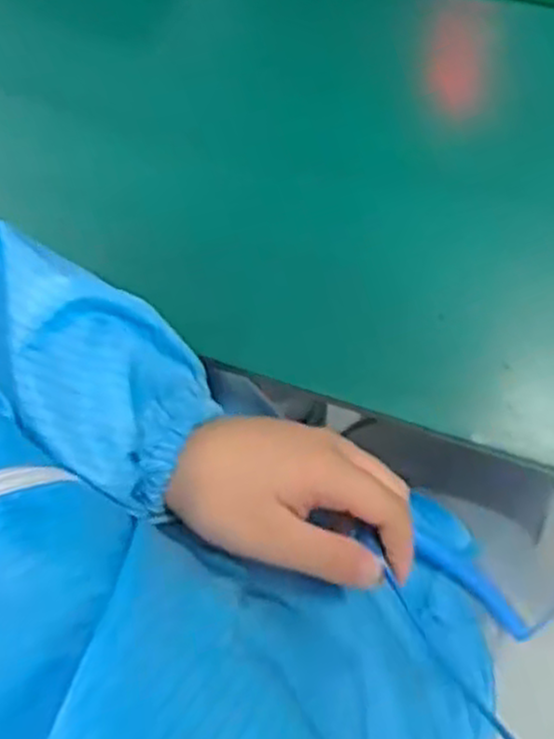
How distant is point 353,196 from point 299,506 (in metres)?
0.193

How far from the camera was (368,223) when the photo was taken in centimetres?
42.9

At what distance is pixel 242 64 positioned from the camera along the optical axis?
1.410ft

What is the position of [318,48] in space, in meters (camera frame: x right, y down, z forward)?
(0.026, -0.211, 0.429)

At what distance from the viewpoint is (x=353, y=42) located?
16.69 inches

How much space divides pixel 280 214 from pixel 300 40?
0.397 ft

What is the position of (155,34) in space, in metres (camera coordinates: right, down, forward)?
(-0.081, -0.219, 0.434)

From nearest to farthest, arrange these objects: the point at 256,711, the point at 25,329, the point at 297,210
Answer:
the point at 256,711 < the point at 25,329 < the point at 297,210

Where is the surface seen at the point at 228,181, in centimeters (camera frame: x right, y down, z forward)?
(-2.9, -11.6, 42.1)

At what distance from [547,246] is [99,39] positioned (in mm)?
317

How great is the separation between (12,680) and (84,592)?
0.034 metres

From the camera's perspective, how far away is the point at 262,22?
0.432 metres

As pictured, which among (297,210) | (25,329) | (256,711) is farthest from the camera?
(297,210)

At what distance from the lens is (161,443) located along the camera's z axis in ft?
1.104

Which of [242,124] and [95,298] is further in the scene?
[242,124]

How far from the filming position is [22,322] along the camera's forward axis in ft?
1.055

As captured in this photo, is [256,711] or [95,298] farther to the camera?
[95,298]

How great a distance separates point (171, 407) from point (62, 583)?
111mm

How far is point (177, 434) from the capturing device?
341 mm

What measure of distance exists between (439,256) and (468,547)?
179mm

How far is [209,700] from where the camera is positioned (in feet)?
0.781

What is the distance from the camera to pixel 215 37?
432 mm
